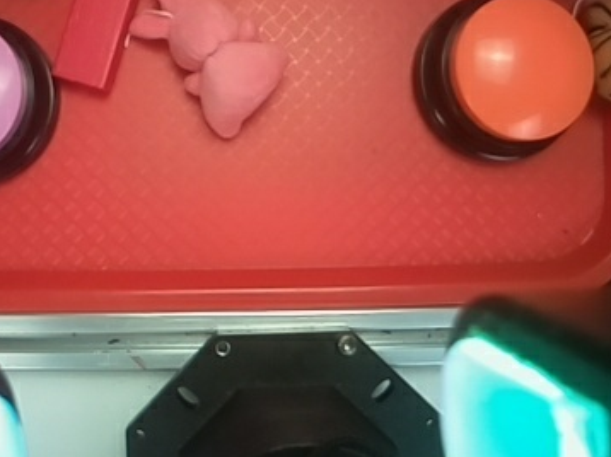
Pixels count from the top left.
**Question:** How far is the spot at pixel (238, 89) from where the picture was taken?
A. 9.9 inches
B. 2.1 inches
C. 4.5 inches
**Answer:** A

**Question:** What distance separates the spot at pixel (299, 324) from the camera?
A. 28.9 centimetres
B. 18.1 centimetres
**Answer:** A

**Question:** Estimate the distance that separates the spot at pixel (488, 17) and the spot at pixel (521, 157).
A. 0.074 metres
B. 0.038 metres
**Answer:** A

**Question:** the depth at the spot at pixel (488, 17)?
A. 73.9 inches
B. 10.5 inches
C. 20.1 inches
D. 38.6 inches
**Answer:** B

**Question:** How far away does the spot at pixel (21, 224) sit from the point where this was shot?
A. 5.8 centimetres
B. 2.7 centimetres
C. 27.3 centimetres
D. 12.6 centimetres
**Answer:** C

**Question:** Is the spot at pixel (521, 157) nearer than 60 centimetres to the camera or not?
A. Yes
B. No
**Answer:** A

